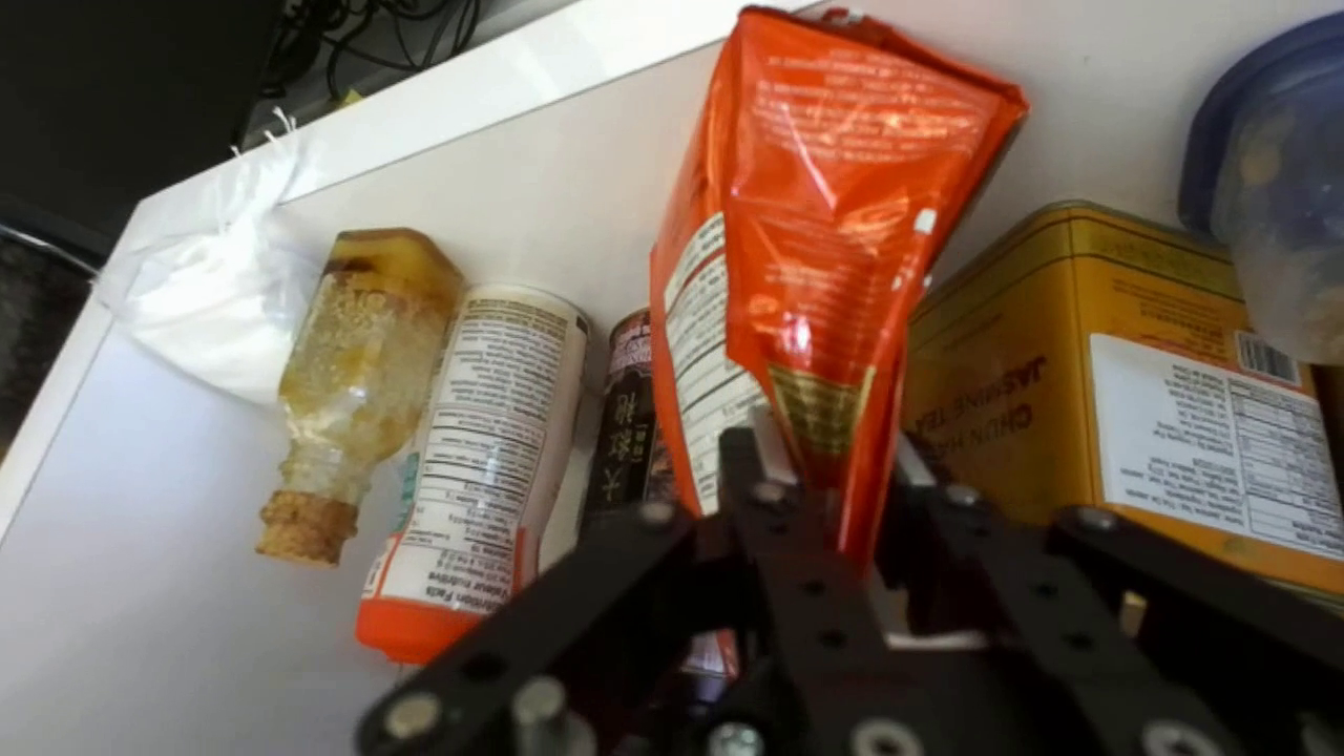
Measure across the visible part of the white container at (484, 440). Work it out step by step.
True size ≈ 4.9 cm
Edges: (420, 459), (552, 505)
Size in pixels = sqrt((552 - 420)^2 + (505 - 459)^2) = 140 px
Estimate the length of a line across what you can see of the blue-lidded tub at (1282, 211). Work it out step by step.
True size ≈ 6.3 cm
Edges: (1261, 45), (1261, 336)
Size in pixels = 336 - 45 = 291 px
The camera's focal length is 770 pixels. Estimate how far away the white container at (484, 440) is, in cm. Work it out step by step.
Distance from the camera = focal length * true size / size in pixels = 770 * 4.9 / 140 = 27.0 cm
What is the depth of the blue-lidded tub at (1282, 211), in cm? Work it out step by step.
Distance from the camera = focal length * true size / size in pixels = 770 * 6.3 / 291 = 16.7 cm
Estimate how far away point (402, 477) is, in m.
0.279
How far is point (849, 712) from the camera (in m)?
0.075
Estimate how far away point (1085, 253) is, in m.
0.203
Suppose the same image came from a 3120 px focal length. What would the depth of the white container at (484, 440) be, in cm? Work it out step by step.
Distance from the camera = focal length * true size / size in pixels = 3120 * 4.9 / 140 = 109.2 cm
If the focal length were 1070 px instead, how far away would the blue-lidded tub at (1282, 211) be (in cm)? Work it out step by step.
Distance from the camera = focal length * true size / size in pixels = 1070 * 6.3 / 291 = 23.2 cm
